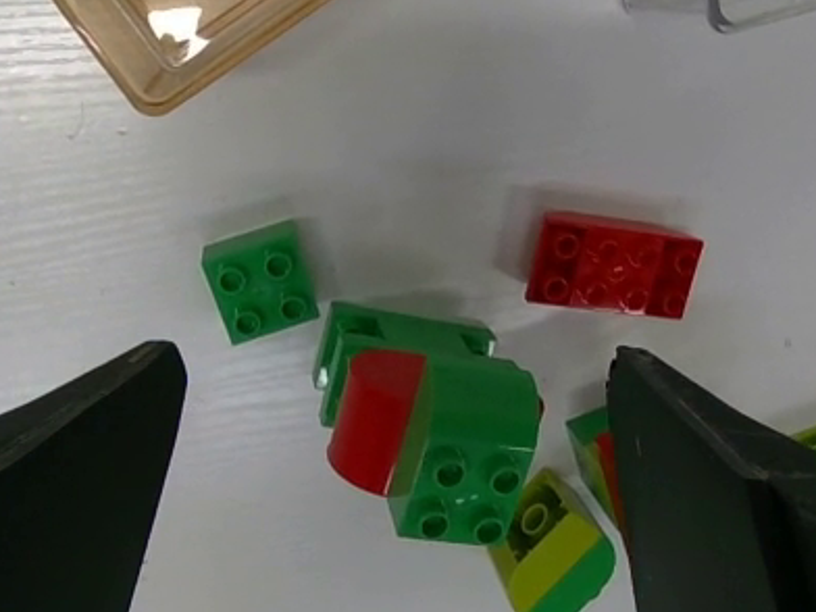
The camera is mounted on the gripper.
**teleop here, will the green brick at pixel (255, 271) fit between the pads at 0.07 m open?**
Yes.

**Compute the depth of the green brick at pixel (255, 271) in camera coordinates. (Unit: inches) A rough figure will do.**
That's 11 in.

